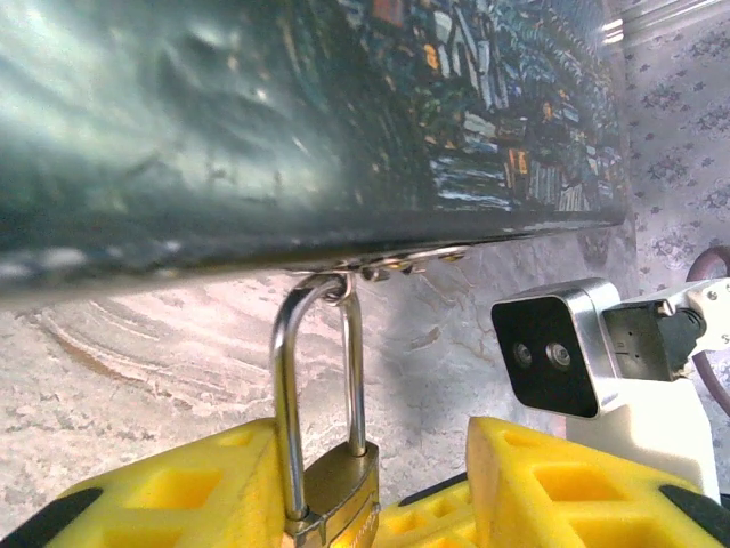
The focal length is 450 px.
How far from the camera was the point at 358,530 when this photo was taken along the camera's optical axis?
0.314 feet

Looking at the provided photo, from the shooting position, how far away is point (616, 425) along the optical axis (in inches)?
5.19

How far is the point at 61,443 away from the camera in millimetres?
98

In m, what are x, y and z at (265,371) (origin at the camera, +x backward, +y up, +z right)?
(-0.141, -0.031, -0.031)

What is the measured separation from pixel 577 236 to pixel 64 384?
0.38 metres

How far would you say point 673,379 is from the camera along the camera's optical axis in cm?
11.6

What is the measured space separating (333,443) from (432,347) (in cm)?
7.2

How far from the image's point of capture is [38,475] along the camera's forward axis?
3.72 inches

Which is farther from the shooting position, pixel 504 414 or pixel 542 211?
pixel 504 414

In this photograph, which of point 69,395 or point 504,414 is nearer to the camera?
point 69,395

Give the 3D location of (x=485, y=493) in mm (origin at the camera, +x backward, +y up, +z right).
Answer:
(-80, -39, 22)

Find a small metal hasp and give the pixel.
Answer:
(389, 265)

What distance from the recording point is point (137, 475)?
0.07 m

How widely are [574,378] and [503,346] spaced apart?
0.03 metres

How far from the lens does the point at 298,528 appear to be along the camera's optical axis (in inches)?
3.33

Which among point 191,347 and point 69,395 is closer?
point 69,395

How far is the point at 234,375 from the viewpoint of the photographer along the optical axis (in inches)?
5.24

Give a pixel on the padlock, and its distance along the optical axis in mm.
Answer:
(337,493), 93 mm

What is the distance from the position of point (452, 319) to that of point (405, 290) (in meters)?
0.04
